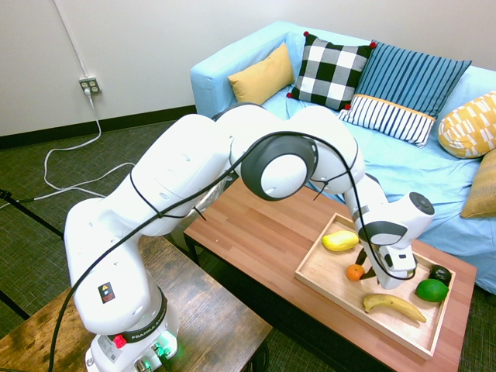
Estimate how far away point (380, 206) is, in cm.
73.7
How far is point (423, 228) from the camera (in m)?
0.737
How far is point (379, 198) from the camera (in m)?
0.755
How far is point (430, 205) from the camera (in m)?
0.723
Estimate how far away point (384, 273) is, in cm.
84.4
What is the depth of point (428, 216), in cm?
71.4
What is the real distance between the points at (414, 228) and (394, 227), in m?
0.060
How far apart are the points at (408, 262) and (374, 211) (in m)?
0.183
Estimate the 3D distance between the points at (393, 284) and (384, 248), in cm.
10.1
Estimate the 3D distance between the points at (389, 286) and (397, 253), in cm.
10.0
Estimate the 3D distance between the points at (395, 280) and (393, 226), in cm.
19.2
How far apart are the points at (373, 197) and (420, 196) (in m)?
0.103
